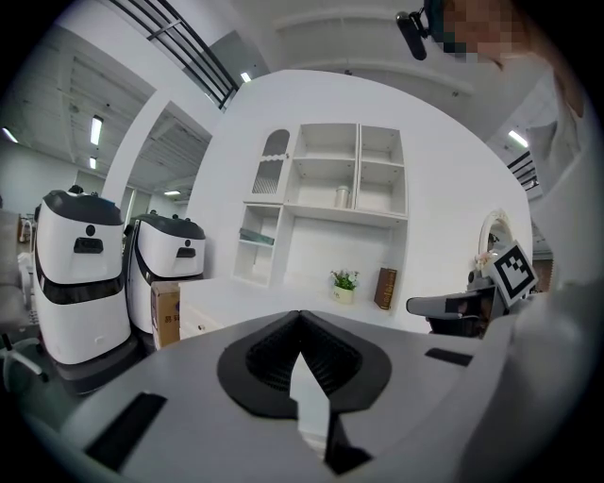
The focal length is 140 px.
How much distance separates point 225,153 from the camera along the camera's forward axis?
1.38 metres

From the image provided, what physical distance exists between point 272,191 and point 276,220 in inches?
11.20

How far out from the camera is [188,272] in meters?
0.91

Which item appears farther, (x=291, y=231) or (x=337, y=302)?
(x=291, y=231)

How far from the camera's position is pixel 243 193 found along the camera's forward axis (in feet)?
3.96

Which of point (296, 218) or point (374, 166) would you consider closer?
point (374, 166)

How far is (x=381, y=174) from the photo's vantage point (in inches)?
31.08

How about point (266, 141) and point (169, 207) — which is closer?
point (266, 141)

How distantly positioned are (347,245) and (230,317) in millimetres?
782

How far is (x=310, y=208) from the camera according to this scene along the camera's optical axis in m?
0.81

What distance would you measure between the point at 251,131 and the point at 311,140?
2.691ft

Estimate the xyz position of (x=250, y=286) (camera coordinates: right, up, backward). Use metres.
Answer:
(-0.289, -0.257, -0.781)

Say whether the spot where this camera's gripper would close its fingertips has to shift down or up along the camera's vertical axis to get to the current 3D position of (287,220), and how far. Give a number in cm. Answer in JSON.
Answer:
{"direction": "up", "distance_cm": 19.5}

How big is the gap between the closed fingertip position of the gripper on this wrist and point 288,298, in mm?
648

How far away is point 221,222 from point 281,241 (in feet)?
2.52

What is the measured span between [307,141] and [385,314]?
130.2 cm

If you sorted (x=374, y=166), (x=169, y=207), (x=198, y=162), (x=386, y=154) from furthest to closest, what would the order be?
(x=169, y=207), (x=198, y=162), (x=386, y=154), (x=374, y=166)

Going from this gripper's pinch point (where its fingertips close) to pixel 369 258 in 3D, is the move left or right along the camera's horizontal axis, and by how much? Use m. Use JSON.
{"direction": "right", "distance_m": 0.444}

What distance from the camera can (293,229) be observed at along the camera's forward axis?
3.410 feet

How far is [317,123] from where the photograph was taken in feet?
2.68

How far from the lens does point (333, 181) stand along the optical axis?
997mm

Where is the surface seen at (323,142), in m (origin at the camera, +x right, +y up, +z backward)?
(0.181, 0.790, -0.994)

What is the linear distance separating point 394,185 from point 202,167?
2.08 metres

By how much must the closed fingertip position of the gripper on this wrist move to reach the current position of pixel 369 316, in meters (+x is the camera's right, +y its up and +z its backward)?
(0.319, -0.300, -0.483)

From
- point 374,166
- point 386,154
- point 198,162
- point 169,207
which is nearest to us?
point 374,166

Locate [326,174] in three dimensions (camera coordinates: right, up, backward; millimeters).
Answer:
(183, 480, -955)

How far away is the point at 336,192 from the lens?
2.915 ft
